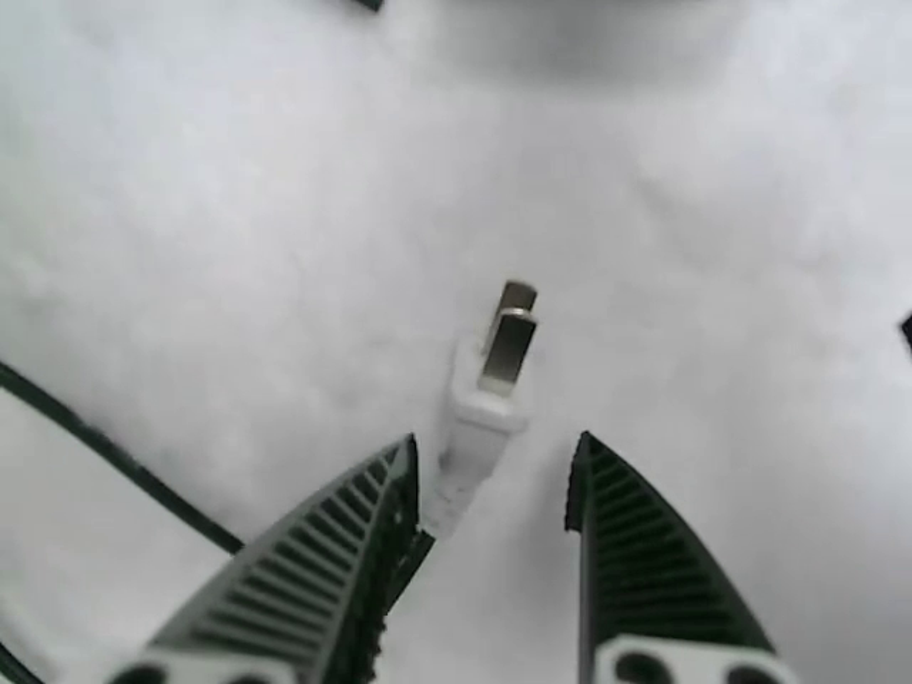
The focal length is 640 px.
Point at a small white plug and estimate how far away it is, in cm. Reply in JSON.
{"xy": [489, 405], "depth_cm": 12.3}
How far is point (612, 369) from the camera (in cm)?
13.7
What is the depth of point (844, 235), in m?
0.125
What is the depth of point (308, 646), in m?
0.080
